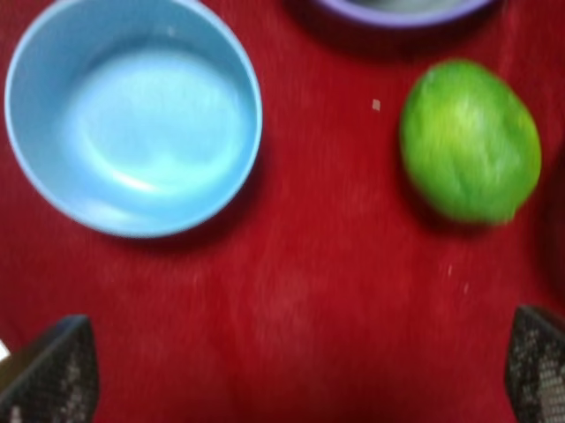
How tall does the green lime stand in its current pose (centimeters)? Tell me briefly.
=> As it sits, the green lime is 6.2cm tall.
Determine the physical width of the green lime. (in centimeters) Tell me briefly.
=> Measured across, the green lime comes to 7.6cm.
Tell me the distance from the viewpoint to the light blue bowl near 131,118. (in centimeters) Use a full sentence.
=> The range from the camera to the light blue bowl near 131,118 is 29.6cm.
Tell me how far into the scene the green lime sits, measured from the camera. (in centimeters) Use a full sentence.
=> The camera sees the green lime at a depth of 24.7cm.
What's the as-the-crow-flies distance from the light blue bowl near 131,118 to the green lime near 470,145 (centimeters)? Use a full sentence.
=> A straight line from the light blue bowl near 131,118 to the green lime near 470,145 would be 17.6cm long.
